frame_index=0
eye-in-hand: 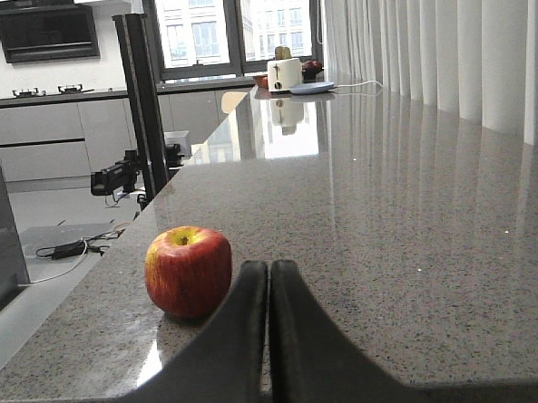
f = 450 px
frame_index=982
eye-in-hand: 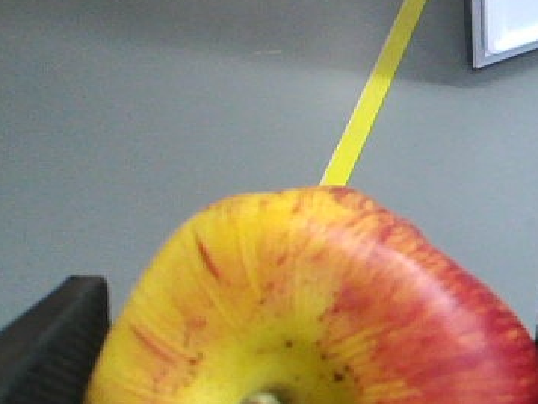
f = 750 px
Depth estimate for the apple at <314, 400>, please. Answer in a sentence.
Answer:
That's 10.9 centimetres.
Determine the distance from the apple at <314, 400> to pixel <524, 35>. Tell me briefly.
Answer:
Estimated: 154.5 centimetres.
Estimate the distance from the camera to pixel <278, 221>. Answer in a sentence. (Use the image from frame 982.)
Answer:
The depth is 11.1 centimetres.
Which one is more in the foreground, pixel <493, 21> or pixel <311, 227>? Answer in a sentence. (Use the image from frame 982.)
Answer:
Pixel <311, 227> sits closer.
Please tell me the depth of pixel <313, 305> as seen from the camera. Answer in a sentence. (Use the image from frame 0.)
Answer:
The camera is 9.8 centimetres from pixel <313, 305>.
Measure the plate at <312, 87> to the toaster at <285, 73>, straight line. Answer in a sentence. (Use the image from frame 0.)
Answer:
That's roughly 19.5 centimetres.
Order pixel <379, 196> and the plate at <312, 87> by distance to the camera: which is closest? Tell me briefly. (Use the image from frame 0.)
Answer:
pixel <379, 196>
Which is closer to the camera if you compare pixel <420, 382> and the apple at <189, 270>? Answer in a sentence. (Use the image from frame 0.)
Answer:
That's pixel <420, 382>.
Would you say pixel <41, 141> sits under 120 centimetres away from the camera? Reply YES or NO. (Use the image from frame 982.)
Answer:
NO
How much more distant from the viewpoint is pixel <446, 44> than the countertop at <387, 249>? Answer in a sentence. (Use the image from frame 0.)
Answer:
It's 72.9 centimetres deeper.
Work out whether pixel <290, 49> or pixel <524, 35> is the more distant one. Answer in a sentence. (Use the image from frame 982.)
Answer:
Pixel <290, 49> is the farther one.
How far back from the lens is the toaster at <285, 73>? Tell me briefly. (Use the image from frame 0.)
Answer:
About 223.6 centimetres.
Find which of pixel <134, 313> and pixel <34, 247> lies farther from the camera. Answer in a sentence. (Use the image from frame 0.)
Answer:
Pixel <34, 247> is further away.
